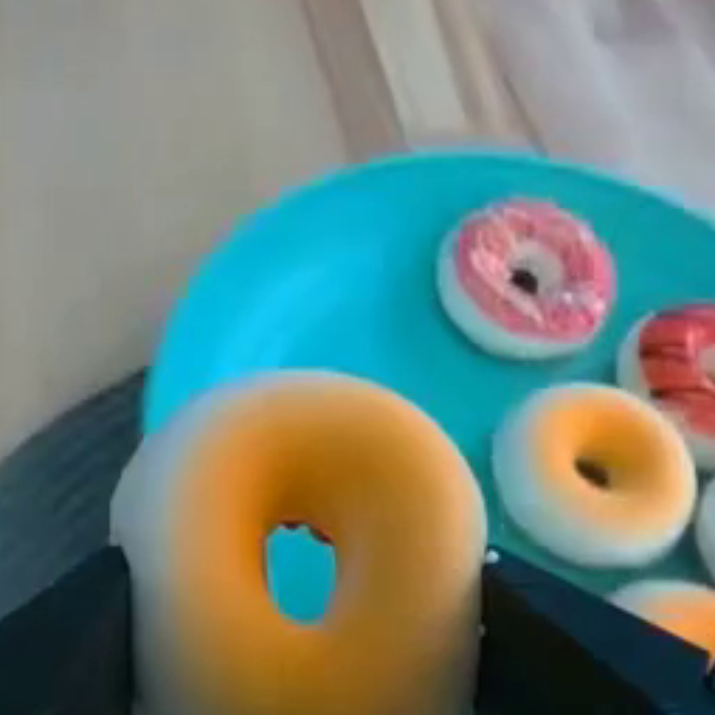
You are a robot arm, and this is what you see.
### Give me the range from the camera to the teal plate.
Somewhere near 25.3 cm.

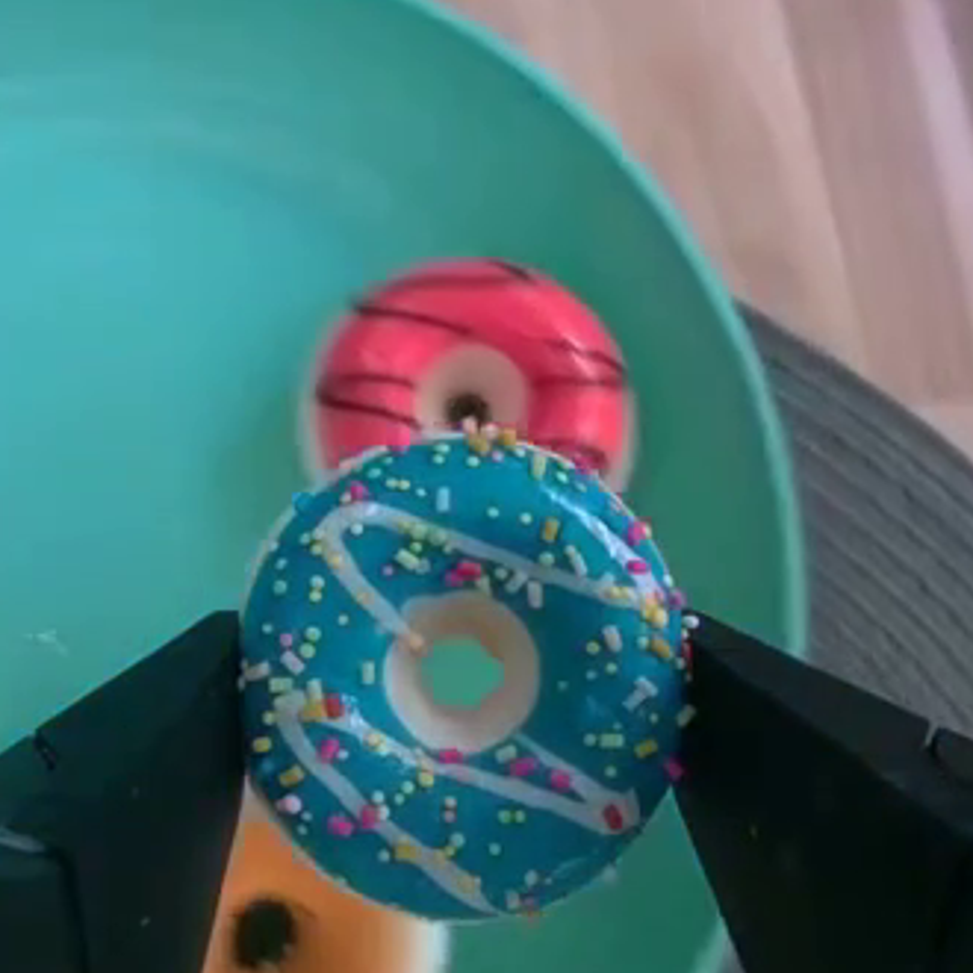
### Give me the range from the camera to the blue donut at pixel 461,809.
Somewhere near 9.0 cm.

